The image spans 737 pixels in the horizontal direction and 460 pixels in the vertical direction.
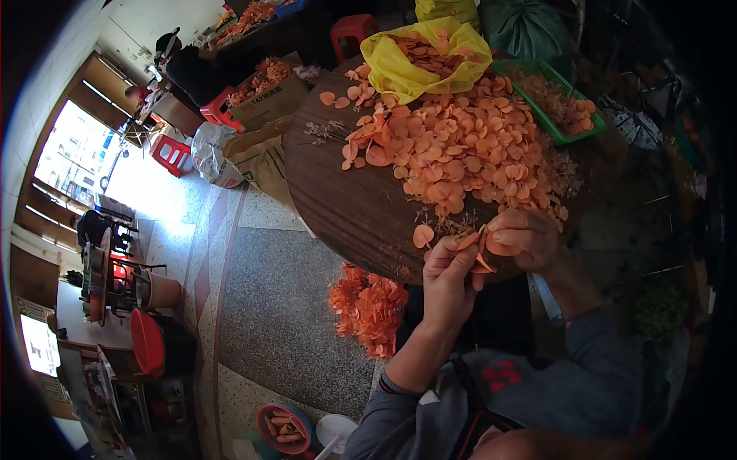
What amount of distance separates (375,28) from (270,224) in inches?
63.74

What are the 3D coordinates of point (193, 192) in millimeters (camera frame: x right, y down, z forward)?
(-1616, -371, 1804)

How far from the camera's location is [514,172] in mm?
382

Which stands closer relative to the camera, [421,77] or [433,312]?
[433,312]

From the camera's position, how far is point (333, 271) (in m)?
1.21

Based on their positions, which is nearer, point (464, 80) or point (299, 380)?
point (464, 80)

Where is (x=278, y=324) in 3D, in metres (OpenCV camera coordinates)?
(-0.483, 0.534, 1.213)

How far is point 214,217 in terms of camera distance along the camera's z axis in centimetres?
161.3

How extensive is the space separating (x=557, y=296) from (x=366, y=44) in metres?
0.81

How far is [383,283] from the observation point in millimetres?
884

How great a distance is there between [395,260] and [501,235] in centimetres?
24.7

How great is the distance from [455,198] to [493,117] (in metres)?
0.21

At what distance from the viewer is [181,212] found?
1811 millimetres

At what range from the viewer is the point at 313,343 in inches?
44.05

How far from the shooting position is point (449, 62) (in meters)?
0.49

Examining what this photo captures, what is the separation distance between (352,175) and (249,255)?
1.15 m

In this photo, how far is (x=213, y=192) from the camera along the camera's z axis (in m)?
1.70

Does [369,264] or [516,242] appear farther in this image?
[369,264]

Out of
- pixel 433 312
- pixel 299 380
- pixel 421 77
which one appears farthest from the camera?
pixel 299 380

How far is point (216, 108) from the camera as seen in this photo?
4.583 ft

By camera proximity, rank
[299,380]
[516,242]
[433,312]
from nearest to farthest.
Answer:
1. [516,242]
2. [433,312]
3. [299,380]

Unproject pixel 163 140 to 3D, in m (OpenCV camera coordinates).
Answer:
(-2.088, -0.946, 1.661)

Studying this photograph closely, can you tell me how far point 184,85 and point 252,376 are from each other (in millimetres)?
2258
